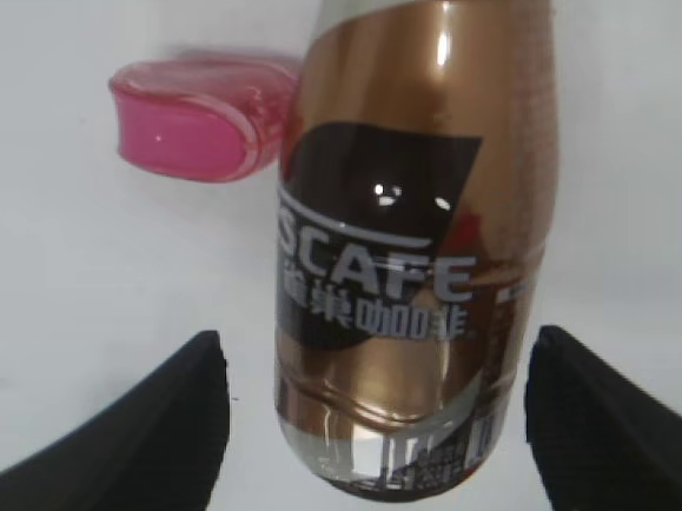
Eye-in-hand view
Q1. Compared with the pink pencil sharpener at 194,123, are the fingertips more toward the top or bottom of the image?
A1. bottom

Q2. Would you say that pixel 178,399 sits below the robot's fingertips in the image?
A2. yes

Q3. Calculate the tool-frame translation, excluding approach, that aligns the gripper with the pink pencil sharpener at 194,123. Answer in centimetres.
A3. 3.5 to the left, 4.4 up

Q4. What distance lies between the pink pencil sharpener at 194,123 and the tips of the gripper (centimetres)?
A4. 5.8

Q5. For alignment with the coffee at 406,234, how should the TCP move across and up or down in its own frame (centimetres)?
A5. 0.6 to the right, 3.1 up

